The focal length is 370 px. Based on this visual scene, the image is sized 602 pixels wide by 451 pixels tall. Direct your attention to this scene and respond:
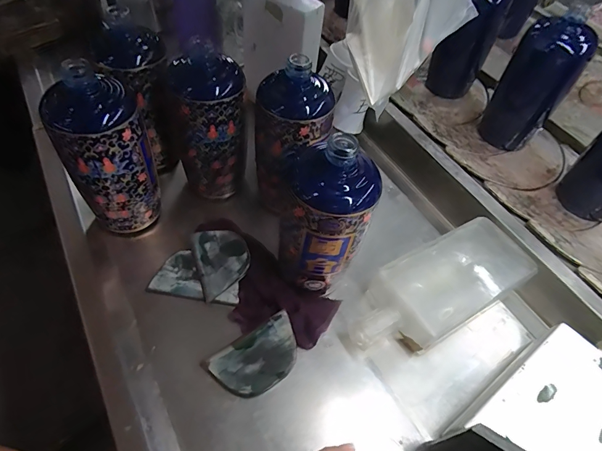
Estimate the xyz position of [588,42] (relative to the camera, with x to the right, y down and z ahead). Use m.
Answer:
(0.341, -0.218, 0.445)

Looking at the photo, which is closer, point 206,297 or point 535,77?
point 206,297

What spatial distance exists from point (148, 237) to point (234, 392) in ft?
0.727

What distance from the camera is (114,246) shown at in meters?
0.443

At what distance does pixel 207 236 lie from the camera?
0.427 metres

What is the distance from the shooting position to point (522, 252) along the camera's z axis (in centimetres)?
43.3

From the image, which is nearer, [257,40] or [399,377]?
[399,377]

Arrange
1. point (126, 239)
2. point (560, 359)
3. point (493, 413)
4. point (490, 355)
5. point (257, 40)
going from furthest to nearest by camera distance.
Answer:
point (257, 40) → point (126, 239) → point (490, 355) → point (560, 359) → point (493, 413)

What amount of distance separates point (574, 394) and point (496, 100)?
0.394m

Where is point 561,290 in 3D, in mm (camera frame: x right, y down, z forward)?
(290, 72, 417)

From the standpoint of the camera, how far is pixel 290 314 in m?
0.383

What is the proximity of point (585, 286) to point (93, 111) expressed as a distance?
1.775ft

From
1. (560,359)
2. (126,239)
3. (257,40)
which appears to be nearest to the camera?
(560,359)

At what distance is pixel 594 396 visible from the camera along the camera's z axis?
0.340 meters

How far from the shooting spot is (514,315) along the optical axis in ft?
1.406

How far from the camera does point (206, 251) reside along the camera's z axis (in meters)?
0.421

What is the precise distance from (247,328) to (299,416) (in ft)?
0.318

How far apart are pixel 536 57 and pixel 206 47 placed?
405 mm

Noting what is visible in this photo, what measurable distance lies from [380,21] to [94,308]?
1.324 feet

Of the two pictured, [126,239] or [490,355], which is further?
[126,239]

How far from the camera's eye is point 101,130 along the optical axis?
0.332 metres

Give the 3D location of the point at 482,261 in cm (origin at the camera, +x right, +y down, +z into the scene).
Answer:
(20.3, 4.0, 41.8)

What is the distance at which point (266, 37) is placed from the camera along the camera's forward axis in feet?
1.730
